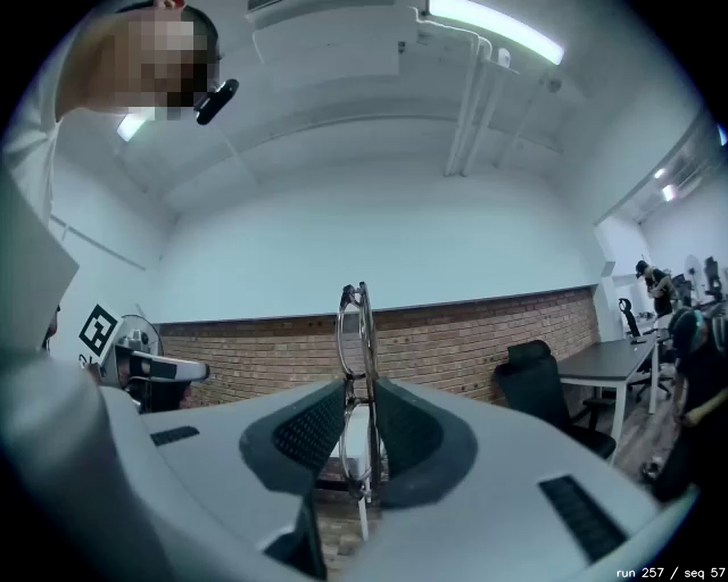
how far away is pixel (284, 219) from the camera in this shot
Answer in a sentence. The scene depth at pixel (284, 219) is 57.3 in.
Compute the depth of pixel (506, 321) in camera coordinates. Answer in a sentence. Relative to the camera, pixel (506, 321) sits at a depth of 45.8 in.
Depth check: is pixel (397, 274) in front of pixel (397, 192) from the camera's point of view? yep
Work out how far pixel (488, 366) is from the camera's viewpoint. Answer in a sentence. Pixel (488, 366) lies at roughly 42.4 in from the camera.
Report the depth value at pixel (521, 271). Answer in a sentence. In this image, the depth of pixel (521, 271) is roughly 44.8 in.
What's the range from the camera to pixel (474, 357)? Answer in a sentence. The range from the camera to pixel (474, 357) is 43.8 in.
